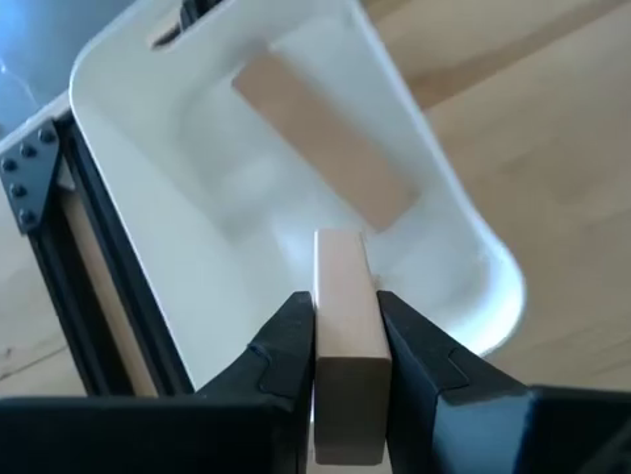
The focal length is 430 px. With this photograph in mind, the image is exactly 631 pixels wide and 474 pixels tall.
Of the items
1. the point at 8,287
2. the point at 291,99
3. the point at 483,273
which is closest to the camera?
the point at 483,273

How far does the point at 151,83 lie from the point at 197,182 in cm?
6.2

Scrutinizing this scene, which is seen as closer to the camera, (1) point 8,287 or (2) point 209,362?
(2) point 209,362

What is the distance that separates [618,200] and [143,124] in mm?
251

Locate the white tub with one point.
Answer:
(209, 198)

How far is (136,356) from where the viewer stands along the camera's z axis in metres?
0.287

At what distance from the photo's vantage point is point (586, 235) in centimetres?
21.0

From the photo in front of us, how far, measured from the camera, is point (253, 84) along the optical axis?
248 mm

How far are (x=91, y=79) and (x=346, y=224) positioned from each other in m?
0.150

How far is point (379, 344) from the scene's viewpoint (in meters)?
0.082

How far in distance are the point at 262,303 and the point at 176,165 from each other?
0.100m

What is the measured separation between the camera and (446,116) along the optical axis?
8.96 inches

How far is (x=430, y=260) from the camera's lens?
0.229 meters

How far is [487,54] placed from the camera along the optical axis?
0.221 meters

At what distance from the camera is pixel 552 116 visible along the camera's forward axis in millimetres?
213

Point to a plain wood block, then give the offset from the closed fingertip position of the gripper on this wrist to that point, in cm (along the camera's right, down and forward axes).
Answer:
(350, 345), offset (0.0, 0.1, -2.8)

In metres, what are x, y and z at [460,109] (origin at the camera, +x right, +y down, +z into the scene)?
(0.076, -0.066, 0.225)

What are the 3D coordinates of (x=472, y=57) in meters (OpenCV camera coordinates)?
(0.081, -0.093, 0.223)

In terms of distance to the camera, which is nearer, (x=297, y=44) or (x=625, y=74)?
(x=625, y=74)
